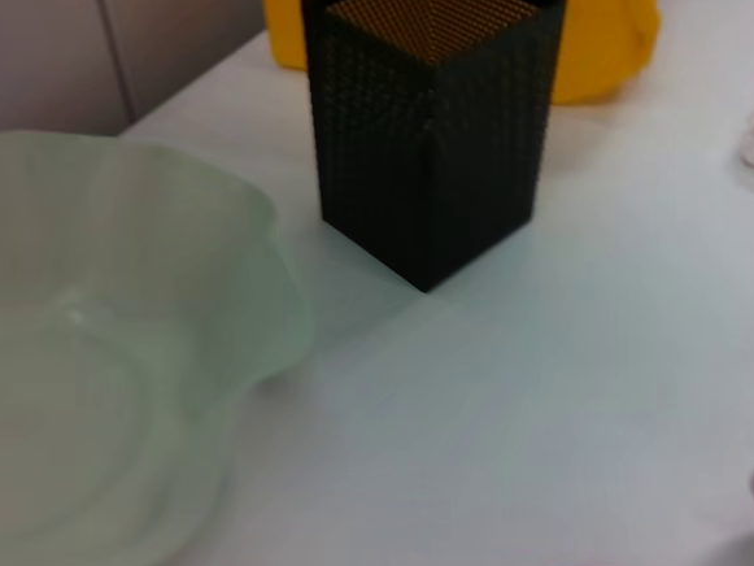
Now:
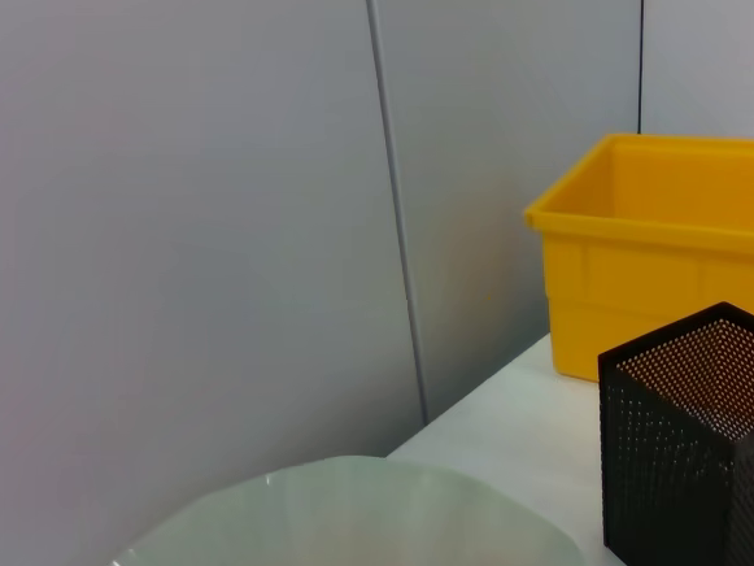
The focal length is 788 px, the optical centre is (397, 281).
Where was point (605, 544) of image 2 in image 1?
[323, 219]
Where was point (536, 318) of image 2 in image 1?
[260, 22]
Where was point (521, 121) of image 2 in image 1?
out of view
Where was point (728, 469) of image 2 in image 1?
[432, 96]
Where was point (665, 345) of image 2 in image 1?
out of view
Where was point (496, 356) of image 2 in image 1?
[216, 61]
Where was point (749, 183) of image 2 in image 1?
out of view
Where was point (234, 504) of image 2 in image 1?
out of view
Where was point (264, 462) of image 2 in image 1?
out of view
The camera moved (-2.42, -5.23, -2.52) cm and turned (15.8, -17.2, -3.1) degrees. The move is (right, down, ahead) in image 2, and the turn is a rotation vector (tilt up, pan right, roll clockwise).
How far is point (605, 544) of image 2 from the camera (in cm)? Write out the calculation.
In image 1: (323, 219)
Lens distortion: small
Corrected for the turn = (323, 219) rotated by (-15.8, 17.2, 3.1) degrees = (562, 444)
Parallax in y = 444 − 544 = -100 px
Pixels from centre = 444 − 281 = 163 px
Depth = (focal length × move down − pixels from centre × move ahead) ÷ parallax = (788 × (-5.23) − 163 × (-2.52)) ÷ (-100) = (-4121.24 − (-410.76)) ÷ (-100) = -3710.48 ÷ (-100) = 37.1 cm
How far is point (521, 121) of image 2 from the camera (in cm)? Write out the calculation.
In image 1: out of view, so can't triangulate
Depth ≈ 57.1 cm
